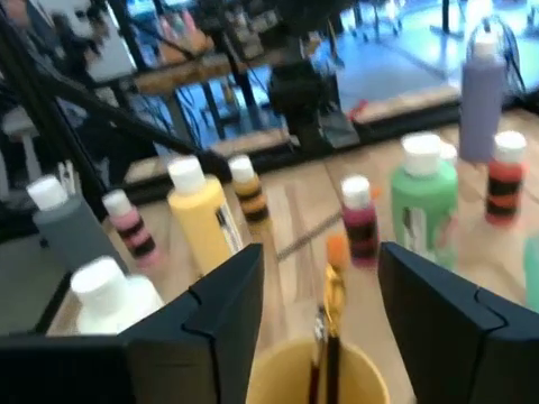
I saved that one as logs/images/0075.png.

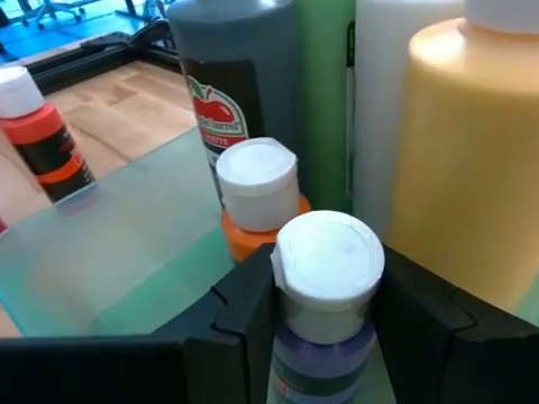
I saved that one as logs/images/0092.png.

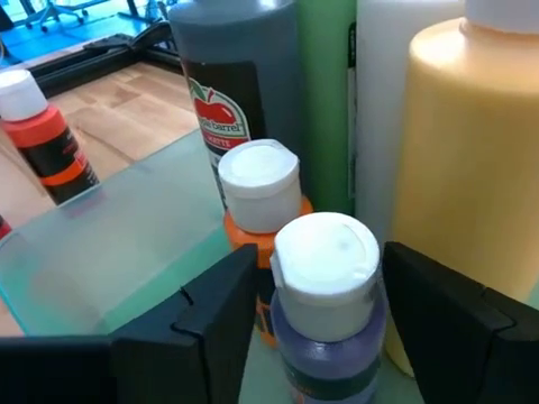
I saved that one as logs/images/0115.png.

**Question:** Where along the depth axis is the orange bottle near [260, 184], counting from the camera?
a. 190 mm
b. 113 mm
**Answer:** b

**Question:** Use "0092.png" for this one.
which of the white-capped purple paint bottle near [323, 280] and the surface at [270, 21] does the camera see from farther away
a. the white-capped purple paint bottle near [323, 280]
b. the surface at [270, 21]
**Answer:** b

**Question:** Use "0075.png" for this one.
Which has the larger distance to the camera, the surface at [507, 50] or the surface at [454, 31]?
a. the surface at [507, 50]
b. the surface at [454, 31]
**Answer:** b

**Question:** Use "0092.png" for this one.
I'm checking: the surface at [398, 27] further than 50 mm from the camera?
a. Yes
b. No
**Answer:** a

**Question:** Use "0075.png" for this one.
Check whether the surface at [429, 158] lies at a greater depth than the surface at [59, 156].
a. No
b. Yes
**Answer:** a

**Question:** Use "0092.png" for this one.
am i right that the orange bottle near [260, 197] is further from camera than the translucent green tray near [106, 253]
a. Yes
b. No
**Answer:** b

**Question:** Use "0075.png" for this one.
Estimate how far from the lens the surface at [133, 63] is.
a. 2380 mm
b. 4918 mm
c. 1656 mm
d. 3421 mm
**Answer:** c

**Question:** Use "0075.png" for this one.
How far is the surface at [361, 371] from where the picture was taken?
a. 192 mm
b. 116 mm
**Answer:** a

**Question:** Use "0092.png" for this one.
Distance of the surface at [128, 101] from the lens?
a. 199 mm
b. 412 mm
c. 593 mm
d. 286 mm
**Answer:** b

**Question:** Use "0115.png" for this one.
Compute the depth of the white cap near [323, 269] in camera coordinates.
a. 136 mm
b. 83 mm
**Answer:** b

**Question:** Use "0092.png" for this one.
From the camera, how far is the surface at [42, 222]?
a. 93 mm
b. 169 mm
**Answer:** b

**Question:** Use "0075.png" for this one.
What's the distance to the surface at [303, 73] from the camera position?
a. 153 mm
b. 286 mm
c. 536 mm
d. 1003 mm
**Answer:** c

